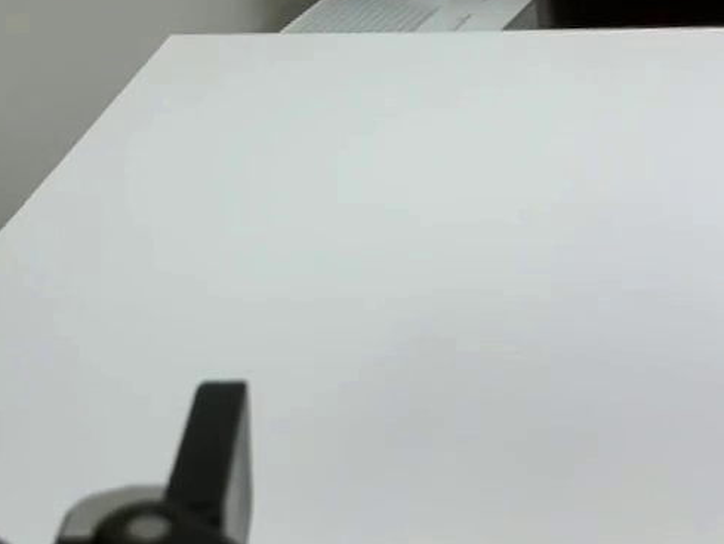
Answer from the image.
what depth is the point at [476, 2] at approx. 119.8 centimetres
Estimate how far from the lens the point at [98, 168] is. approx. 58.0 centimetres
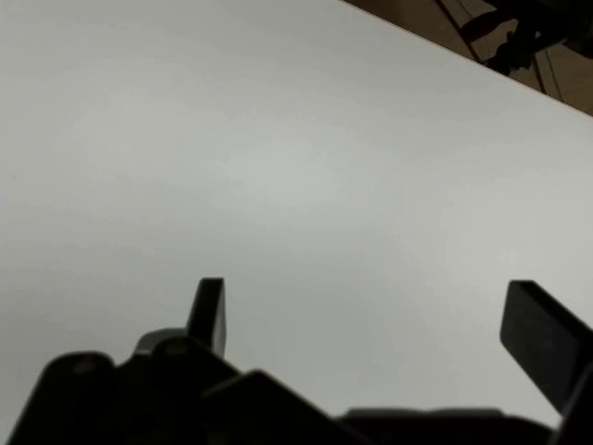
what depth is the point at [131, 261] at approx. 46.0 centimetres
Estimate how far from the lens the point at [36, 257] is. approx. 43.6 centimetres
